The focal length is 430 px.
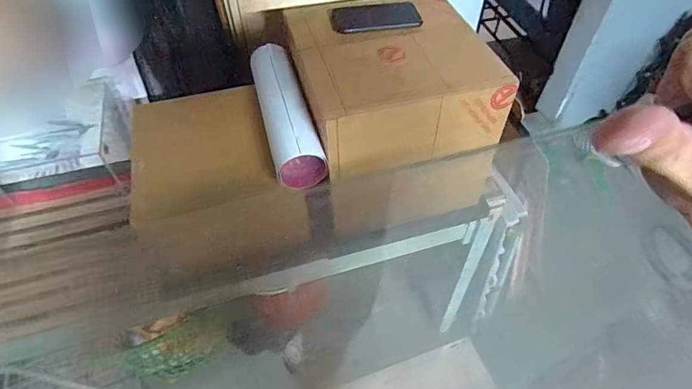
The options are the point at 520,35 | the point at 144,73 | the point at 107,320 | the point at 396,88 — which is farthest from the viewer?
the point at 520,35

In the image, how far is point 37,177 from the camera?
0.907 meters

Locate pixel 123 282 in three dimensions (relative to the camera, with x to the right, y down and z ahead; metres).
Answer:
(-0.639, 0.255, 1.258)

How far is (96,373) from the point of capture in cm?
124.3

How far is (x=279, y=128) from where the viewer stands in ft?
2.186

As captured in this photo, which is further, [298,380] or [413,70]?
[298,380]

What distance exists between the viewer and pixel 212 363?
4.399 feet

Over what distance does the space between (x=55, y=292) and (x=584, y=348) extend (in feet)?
5.249

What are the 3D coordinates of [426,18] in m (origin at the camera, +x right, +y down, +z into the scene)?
(0.142, -0.309, 0.742)

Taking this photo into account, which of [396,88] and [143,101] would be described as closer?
[396,88]

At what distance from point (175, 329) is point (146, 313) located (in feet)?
0.320

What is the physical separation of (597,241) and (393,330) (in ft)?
2.284

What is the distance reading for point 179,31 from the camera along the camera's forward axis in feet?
2.949

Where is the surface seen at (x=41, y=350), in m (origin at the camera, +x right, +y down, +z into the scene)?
(-0.814, 0.419, 1.181)

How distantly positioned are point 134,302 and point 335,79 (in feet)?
3.272

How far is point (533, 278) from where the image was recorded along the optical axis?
54.72 inches

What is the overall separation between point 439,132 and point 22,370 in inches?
48.76

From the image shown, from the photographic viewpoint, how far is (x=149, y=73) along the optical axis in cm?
88.1

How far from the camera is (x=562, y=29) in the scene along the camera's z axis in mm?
1930

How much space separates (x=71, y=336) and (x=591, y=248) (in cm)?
153.2

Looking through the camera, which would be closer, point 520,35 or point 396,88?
point 396,88

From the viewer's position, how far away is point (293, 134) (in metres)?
0.644

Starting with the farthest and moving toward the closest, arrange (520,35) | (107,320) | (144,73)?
1. (520,35)
2. (107,320)
3. (144,73)
